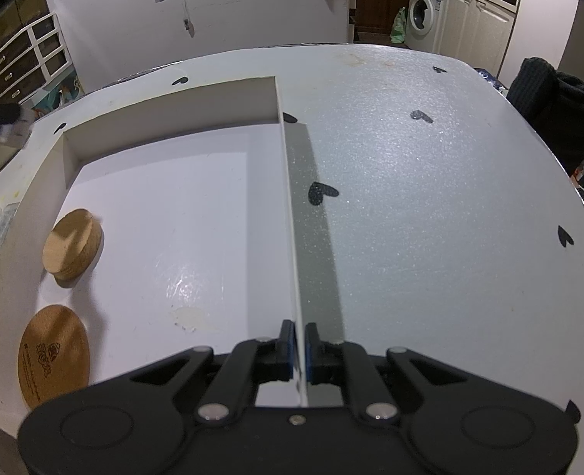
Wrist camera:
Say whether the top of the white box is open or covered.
The top of the white box is open.
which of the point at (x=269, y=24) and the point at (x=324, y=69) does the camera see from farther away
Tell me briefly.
the point at (x=269, y=24)
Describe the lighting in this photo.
The scene is lit by soft, fairly even light, with gentle shadows and a mild sheen on the tabletop.
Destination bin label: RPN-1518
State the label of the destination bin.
The destination bin label is RPN-1518.
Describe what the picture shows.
A black gripper is positioned over the wall of a white box holding round wooden pieces, on a pale table decorated with dark hearts, with a washing machine in the background.
